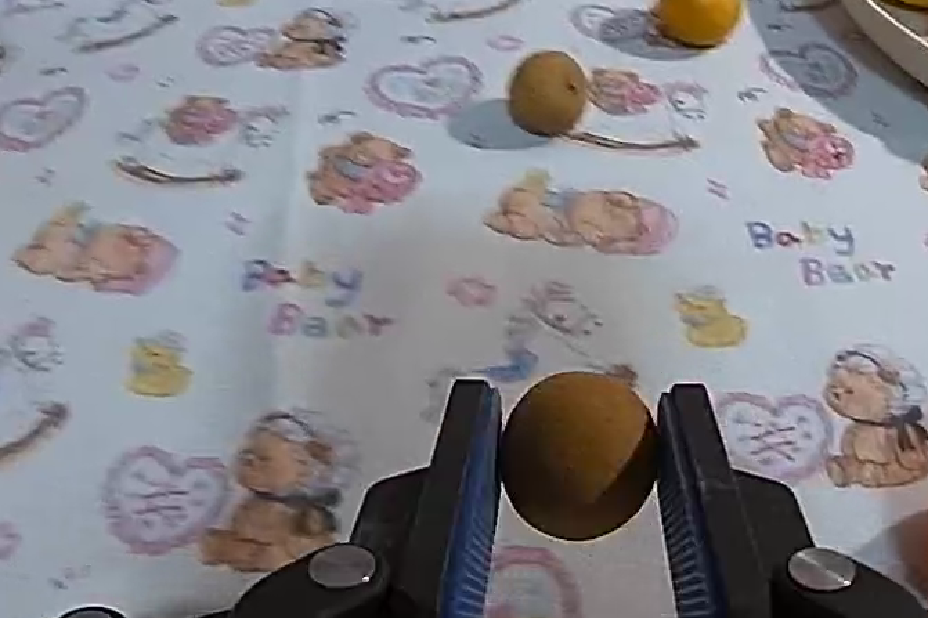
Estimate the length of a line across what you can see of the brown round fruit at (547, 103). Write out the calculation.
Physical size ≈ 2.4 cm
Edge pixels: (547, 51), (547, 136)
Apparent size = 136 - 51 = 85 px
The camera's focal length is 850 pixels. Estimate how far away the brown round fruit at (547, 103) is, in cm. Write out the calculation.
Depth = focal length · physical size / apparent size = 850 · 2.4 / 85 = 24.0 cm
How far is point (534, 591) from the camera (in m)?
0.149
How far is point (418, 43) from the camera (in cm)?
28.0
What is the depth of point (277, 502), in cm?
15.7
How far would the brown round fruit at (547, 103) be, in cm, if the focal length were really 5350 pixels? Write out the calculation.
Depth = focal length · physical size / apparent size = 5350 · 2.4 / 85 = 151.1 cm
